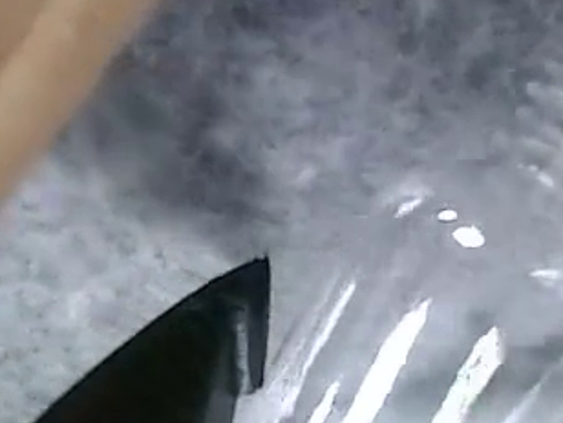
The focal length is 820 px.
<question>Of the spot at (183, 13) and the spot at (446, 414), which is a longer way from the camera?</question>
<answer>Looks like the spot at (446, 414).</answer>
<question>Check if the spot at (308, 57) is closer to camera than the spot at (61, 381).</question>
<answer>Yes.</answer>
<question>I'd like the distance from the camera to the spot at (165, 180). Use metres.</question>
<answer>0.12 meters or so.</answer>
